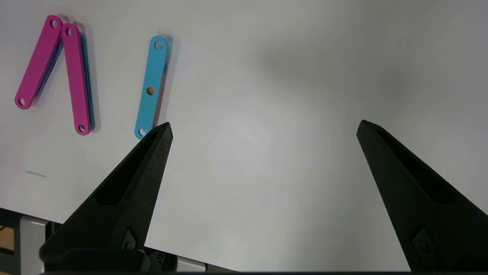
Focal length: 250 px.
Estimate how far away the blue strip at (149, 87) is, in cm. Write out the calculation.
Physical size: about 2.2 cm
Edges: (142, 86), (161, 89)
Size in pixels = sqrt((161 - 142)^2 + (89 - 86)^2) = 19 px
Depth = focal length * physical size / size in pixels = 250 * 2.2 / 19 = 28.9 cm
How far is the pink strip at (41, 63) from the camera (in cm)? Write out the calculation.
Physical size: about 2.3 cm
Edges: (30, 59), (48, 66)
Size in pixels = sqrt((48 - 30)^2 + (66 - 59)^2) = 19 px
Depth = focal length * physical size / size in pixels = 250 * 2.3 / 19 = 30.3 cm
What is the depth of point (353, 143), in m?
0.270
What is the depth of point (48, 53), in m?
0.287
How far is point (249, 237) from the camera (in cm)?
32.1
